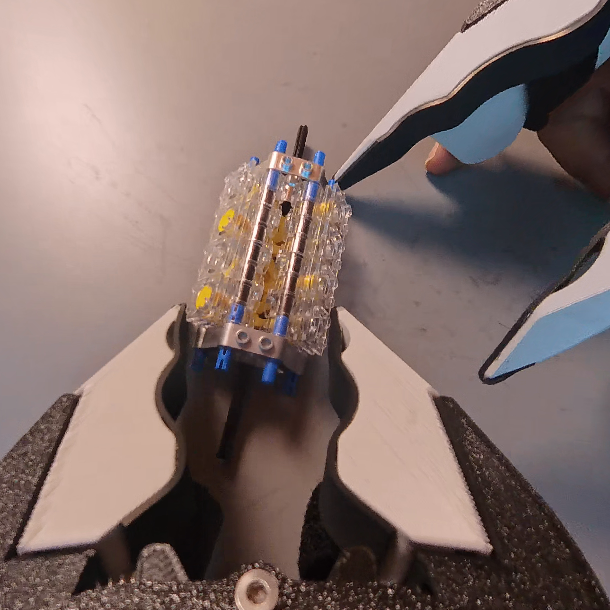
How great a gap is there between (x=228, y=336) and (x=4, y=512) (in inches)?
3.01

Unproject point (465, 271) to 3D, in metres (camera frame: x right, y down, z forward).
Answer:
(0.071, -0.012, 0.188)

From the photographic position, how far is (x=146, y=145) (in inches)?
6.89

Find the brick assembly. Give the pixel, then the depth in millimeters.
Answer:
(269, 256), 141 millimeters

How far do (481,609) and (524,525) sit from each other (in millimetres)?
19

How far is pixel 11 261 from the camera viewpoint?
141 millimetres

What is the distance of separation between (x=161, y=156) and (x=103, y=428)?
137 mm

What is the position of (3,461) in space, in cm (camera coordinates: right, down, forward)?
(-6.0, 3.1, 6.5)

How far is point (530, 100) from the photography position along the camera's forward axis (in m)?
0.174

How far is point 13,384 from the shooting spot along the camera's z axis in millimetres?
125

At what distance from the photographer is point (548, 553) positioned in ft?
0.201

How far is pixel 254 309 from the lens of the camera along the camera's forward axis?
134mm

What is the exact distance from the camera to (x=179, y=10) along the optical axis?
0.681 feet

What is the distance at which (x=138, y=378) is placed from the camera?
9.1 centimetres
